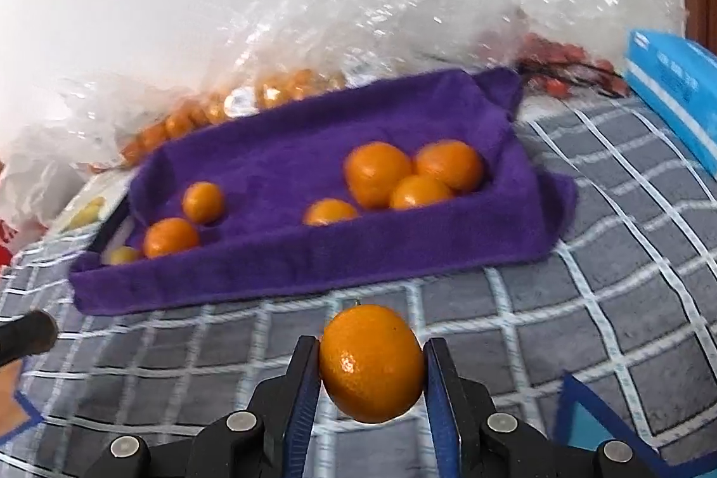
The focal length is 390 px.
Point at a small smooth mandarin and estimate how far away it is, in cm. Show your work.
Location: (369, 350)
Endpoints: (347, 309), (394, 417)
Apparent size = √((394 - 347)² + (417 - 309)²) = 118 px
Actual size ≈ 3.5 cm
Depth = focal length · actual size / apparent size = 390 · 3.5 / 118 = 11.6 cm
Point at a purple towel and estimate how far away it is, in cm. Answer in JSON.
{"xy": [274, 161], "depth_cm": 34.1}
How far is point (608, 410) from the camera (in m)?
0.125
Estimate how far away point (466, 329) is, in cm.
17.4
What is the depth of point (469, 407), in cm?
8.4
